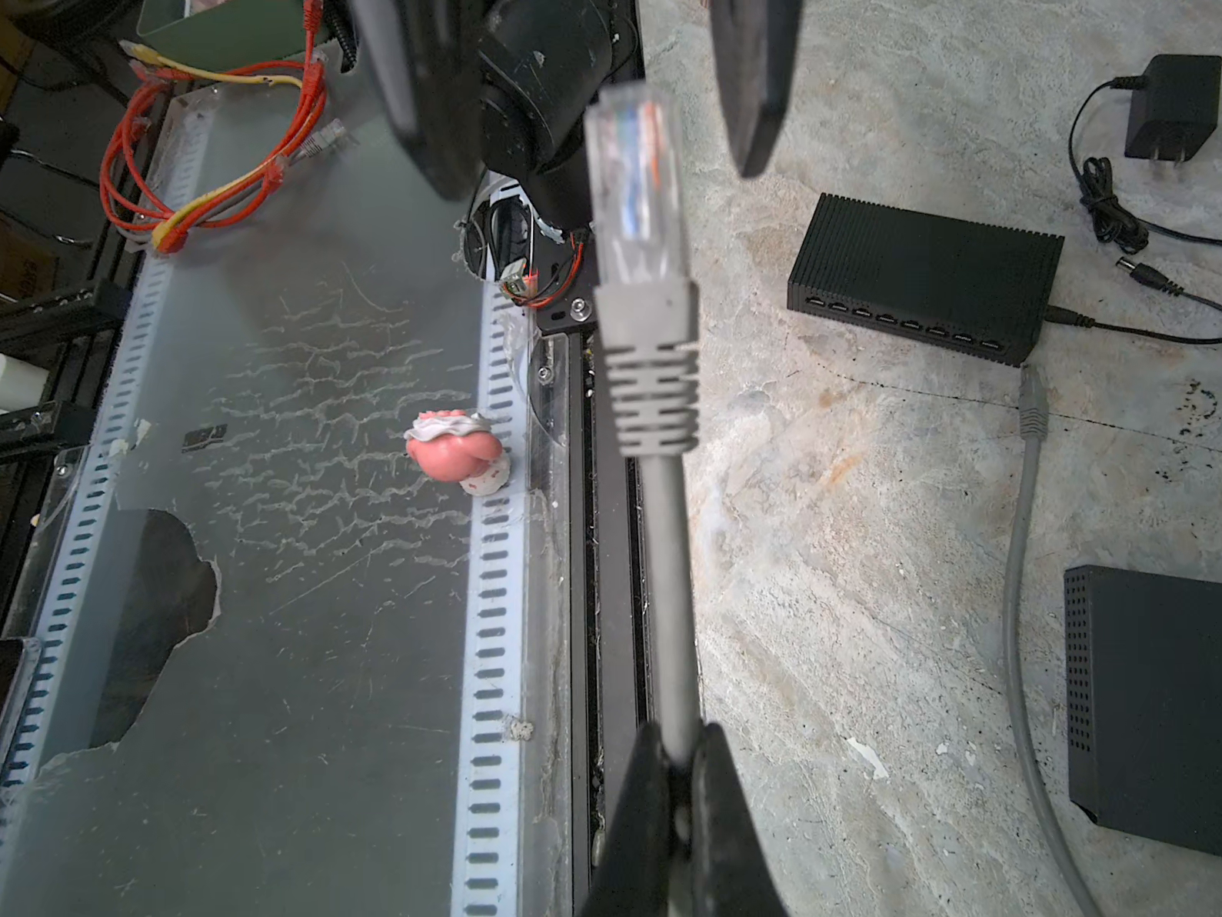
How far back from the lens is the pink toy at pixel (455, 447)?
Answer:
300 millimetres.
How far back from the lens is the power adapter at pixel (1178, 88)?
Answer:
303 millimetres.
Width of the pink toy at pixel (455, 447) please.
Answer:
42 millimetres.
